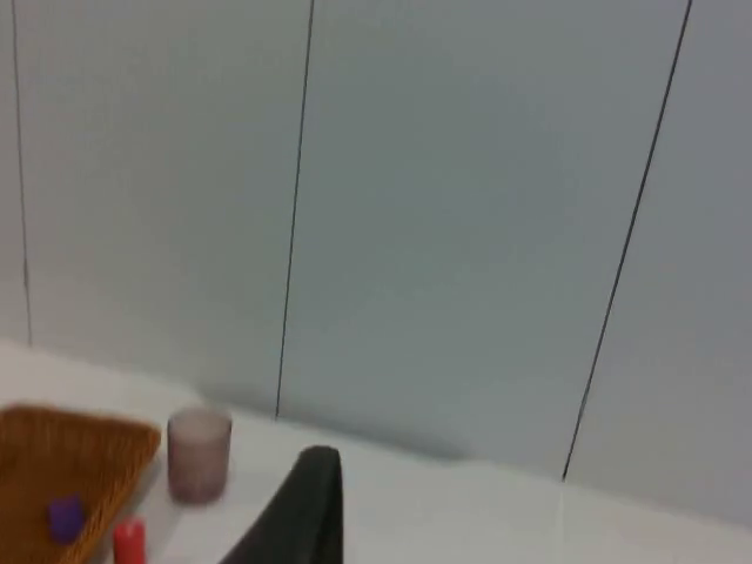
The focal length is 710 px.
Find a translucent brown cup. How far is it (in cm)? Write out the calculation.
Pixel: (200, 431)
Edge pixels: (199, 407), (199, 503)
Apparent size = 503 - 407 = 96 px
True size ≈ 10.6 cm
Distance = focal length × true size / apparent size = 710 × 10.6 / 96 = 78.4 cm
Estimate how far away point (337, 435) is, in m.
1.008
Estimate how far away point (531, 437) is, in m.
0.935
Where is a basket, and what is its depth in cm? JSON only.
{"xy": [55, 452], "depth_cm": 83.9}
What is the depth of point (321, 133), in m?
0.861
